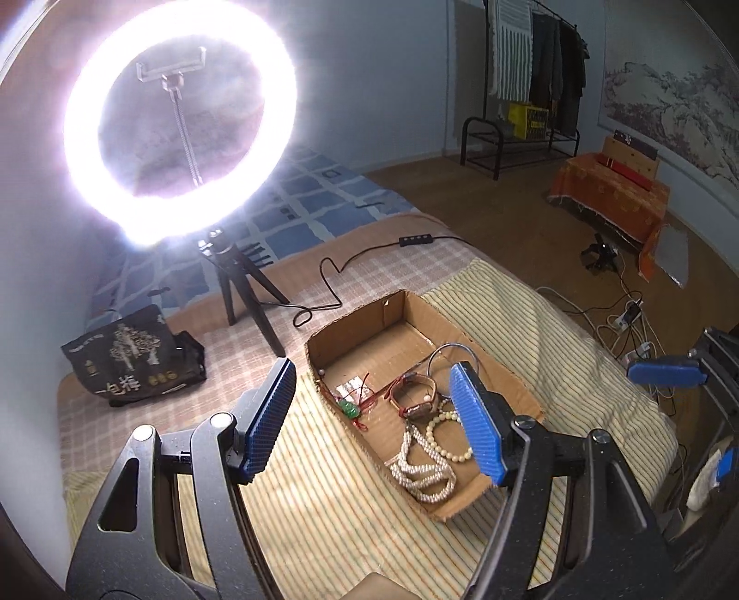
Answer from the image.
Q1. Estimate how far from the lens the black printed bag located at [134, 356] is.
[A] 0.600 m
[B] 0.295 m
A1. [B] 0.295 m

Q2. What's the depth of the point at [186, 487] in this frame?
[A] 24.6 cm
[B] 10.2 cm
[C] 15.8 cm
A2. [A] 24.6 cm

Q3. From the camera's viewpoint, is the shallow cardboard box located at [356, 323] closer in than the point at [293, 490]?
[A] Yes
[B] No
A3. [B] No

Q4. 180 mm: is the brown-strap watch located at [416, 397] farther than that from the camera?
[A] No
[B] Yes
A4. [B] Yes

